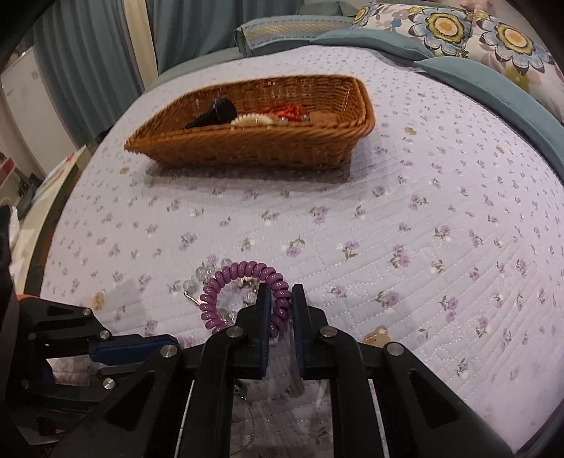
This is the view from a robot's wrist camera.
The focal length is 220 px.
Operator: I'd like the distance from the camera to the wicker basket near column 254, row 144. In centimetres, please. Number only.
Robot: 18.0
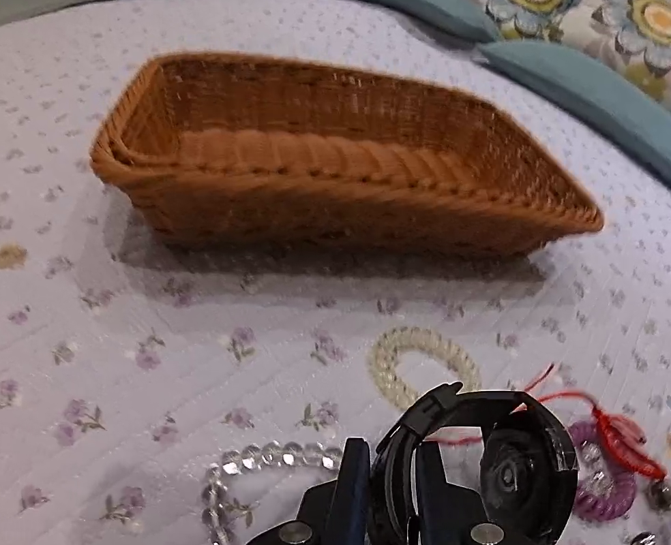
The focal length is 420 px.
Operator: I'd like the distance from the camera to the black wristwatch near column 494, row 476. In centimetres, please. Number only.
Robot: 12.2
